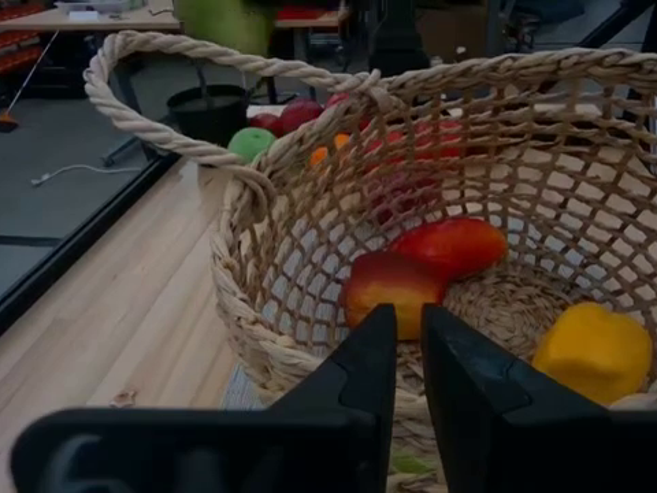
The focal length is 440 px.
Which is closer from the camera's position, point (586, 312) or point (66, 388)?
point (586, 312)

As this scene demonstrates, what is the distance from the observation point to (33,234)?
7.782 feet

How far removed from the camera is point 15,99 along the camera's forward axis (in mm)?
3932

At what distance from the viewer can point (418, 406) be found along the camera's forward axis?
0.148 meters

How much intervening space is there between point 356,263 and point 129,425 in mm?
286

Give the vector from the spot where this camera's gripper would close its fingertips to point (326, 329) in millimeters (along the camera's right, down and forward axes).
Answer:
(-22, 41, 222)

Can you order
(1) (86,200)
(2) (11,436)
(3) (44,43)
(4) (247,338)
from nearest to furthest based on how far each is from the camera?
(4) (247,338)
(2) (11,436)
(1) (86,200)
(3) (44,43)

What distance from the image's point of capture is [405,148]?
32.0cm

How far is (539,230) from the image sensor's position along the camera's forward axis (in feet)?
1.128

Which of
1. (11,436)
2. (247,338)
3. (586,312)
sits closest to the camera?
(247,338)

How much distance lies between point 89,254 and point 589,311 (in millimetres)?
537

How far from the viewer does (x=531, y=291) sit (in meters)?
0.347

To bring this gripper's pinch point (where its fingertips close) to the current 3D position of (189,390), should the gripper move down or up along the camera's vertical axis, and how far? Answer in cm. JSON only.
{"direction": "down", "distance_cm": 10.0}

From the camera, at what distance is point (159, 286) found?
0.493m

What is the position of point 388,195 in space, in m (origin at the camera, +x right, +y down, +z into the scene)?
(0.046, -0.039, 0.339)

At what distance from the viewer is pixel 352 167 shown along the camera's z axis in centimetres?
31.8

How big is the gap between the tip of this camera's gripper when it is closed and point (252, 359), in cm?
9.6

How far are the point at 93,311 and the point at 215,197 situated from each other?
23.4 centimetres

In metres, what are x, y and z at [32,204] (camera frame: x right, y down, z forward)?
(-1.642, -0.232, 2.640)

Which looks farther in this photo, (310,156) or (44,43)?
(44,43)

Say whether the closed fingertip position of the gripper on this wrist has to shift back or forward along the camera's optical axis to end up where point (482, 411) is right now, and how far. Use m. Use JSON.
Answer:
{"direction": "back", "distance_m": 0.044}

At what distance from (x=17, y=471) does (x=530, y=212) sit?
1.178 ft

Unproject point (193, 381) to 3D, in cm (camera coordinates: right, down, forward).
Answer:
(-11.3, 11.4, 38.6)

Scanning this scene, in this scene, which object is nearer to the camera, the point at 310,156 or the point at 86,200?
the point at 310,156

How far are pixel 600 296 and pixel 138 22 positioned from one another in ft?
8.921

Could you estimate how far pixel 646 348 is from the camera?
27.0 centimetres

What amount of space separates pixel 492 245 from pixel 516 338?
73 millimetres
